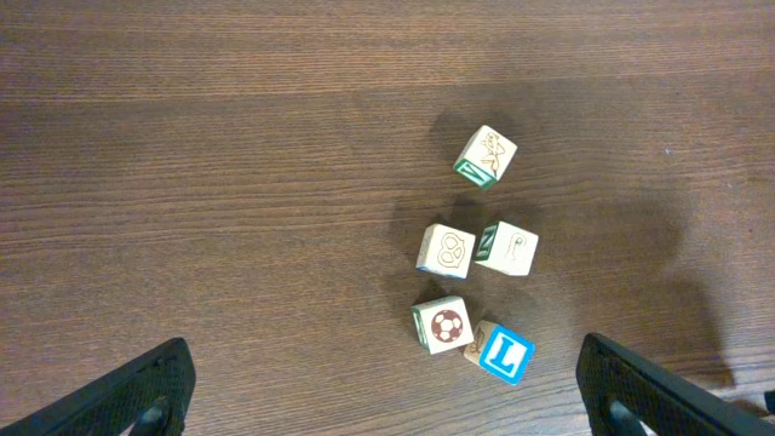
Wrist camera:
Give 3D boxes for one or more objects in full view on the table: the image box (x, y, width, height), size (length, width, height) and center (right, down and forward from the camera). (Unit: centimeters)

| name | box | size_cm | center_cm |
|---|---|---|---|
| white wooden block | [464, 321, 71, 64] | [3.8, 3.0, 3.2] | [7.4, 9.1, 27.3] |
| white wooden block | [417, 224, 59, 55] | [3.3, 3.2, 3.2] | [3.9, 2.5, 28.0] |
| white wooden block | [454, 125, 63, 64] | [3.3, 3.3, 3.2] | [7.0, -4.4, 29.5] |

